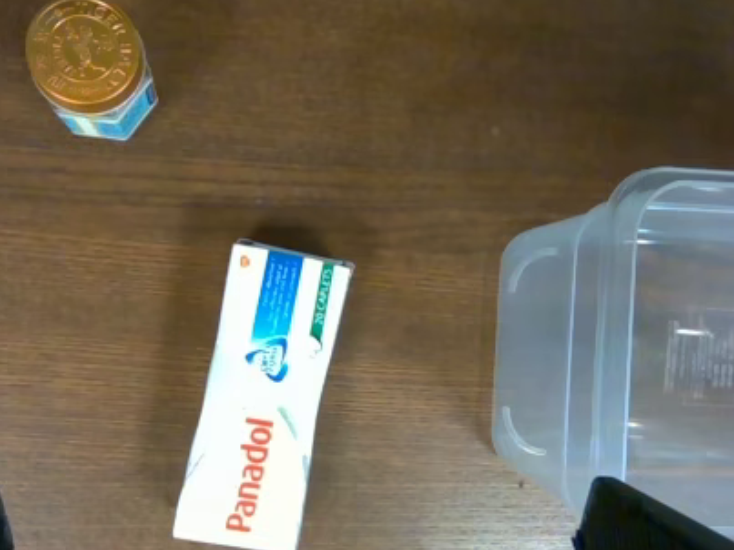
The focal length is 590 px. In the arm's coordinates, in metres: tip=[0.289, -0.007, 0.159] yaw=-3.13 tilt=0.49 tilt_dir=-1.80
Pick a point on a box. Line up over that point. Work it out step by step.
Box: at (244, 490)
Spot straight below the gripper: (252, 394)
Error right in the image: about -0.002 m
Error up in the image: about -0.039 m
Image right, in the arm's axes = (cos(yaw), sin(yaw)) = (cos(-3.13), sin(-3.13)) = (-1.000, -0.012)
Image up, in the arm's axes = (-sin(yaw), cos(yaw)) = (0.012, -1.000)
Move = error right * image right + error up * image up = -0.002 * (-1.000, -0.012) + (-0.039) * (0.012, -1.000) = (0.002, 0.039) m
Goal = tip + move = (0.289, -0.007) + (0.002, 0.039) = (0.291, 0.032) m
Distance to move = sqrt(0.002^2 + 0.039^2) = 0.039 m
Already lined up (within 0.02 m)? 0.039 >= 0.02, so no
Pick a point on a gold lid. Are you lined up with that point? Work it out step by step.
Gold lid: at (86, 53)
Spot straight below the gripper: (252, 394)
Error right in the image: about -0.062 m
Error up in the image: about 0.122 m
Image right, in the arm's axes = (cos(yaw), sin(yaw)) = (cos(-3.13), sin(-3.13)) = (-1.000, -0.012)
Image up, in the arm's axes = (-sin(yaw), cos(yaw)) = (0.012, -1.000)
Move = error right * image right + error up * image up = -0.062 * (-1.000, -0.012) + 0.122 * (0.012, -1.000) = (0.063, -0.121) m
Goal = tip + move = (0.289, -0.007) + (0.063, -0.121) = (0.352, -0.128) m
Distance to move = sqrt(0.063^2 + (-0.121)^2) = 0.136 m
Lined up (within 0.02 m)? 0.136 >= 0.02, so no
